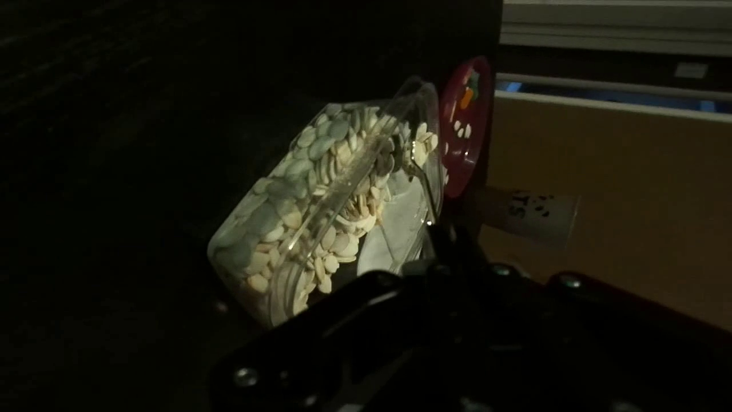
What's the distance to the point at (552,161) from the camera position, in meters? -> 1.041
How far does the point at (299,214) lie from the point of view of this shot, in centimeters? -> 22.4
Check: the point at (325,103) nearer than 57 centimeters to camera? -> yes
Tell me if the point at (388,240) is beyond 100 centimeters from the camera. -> no
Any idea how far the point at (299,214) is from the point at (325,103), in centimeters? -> 8.8
